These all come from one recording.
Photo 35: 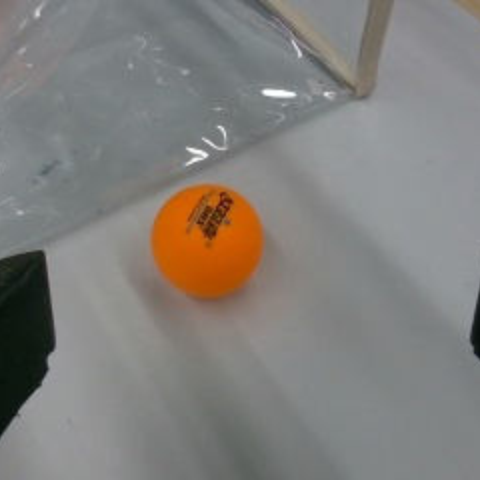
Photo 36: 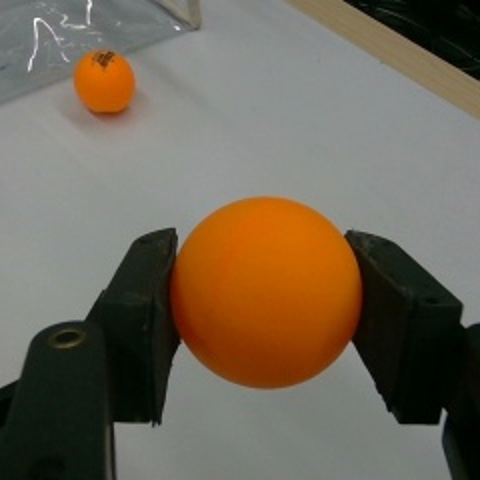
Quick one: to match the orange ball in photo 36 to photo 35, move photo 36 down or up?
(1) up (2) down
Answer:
(2)
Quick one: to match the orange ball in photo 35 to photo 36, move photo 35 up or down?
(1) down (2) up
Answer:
(2)
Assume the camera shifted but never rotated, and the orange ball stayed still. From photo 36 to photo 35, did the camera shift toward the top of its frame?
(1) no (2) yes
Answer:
(2)
